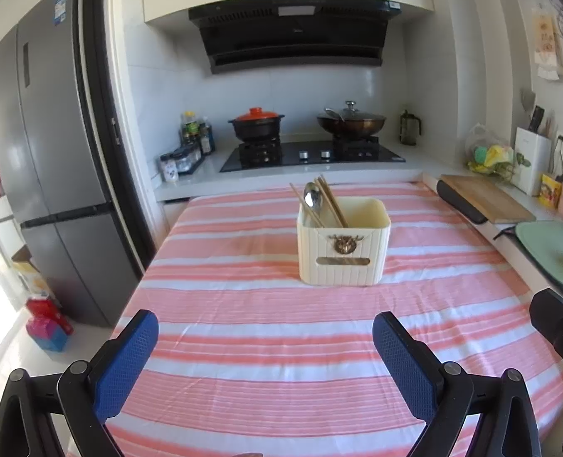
[request] Is the striped tablecloth at column 267, row 358 in front of pixel column 383, row 241, as seen from the camera? Yes or no?
[reply] yes
[request] Give me the depth of pixel column 416, row 372.
[reply] ~70 mm
[request] Please tell me the depth of pixel column 354, row 320 as seen from the camera.
[reply] ~391 mm
[request] what depth is pixel column 400, row 267 at
[reply] ~490 mm
[request] Measure the straight-line distance from the striped tablecloth at column 267, row 358 to pixel column 354, row 320.
[reply] ~155 mm
[request] Tell me the depth offset from pixel column 186, row 296 to pixel column 315, row 67.
[reply] ~709 mm
[request] what is distance of pixel column 233, row 450 to the camera
[reply] ~218 mm
[request] I need the actual distance from pixel column 416, row 372 to pixel column 400, row 267, not the on-screen one.
[reply] ~466 mm
